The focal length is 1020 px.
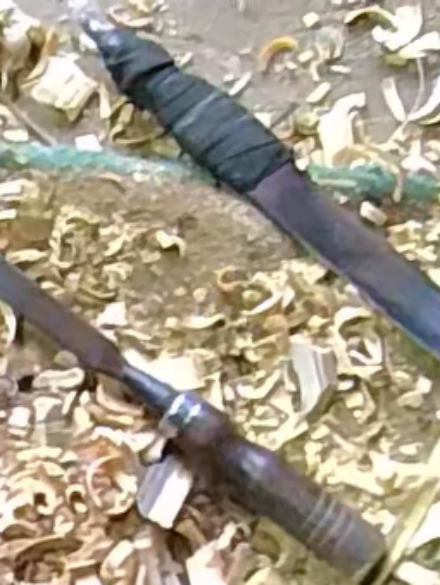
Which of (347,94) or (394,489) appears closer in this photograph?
(394,489)

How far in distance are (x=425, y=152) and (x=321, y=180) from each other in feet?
0.189

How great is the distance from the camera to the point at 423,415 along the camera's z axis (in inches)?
19.08

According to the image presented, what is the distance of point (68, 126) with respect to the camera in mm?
504

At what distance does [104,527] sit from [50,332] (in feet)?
0.298

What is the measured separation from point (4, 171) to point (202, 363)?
0.433 ft

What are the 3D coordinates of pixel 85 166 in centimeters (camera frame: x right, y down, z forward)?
(-6.5, -6.1, 48.5)

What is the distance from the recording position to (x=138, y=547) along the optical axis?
452mm

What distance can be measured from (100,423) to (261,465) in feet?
0.246

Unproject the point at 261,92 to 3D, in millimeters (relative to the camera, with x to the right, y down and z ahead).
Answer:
(21, -103, 520)

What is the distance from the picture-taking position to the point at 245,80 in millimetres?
521

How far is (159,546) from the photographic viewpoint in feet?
1.494

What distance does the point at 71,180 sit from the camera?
483mm

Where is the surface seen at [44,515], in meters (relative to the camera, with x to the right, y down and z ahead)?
(-0.078, 0.098, 0.456)

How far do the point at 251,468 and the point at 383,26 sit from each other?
23.9 centimetres

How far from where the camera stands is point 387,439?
1.575ft

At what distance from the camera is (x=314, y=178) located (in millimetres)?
498

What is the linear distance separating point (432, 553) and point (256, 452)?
0.090m

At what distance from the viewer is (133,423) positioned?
0.465 metres
